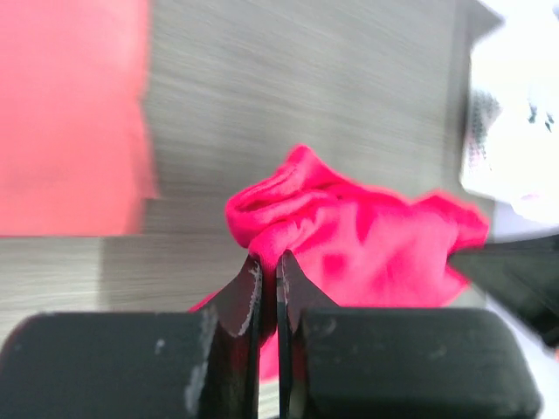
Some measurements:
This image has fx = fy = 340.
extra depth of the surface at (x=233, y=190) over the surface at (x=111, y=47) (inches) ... 4.9
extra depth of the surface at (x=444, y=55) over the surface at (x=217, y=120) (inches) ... 9.1
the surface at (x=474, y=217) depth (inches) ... 9.4
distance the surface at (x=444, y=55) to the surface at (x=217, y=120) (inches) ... 18.2
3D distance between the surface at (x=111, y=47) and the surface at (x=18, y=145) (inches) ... 3.9
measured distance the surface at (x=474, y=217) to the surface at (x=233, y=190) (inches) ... 9.4
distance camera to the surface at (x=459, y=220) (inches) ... 9.4
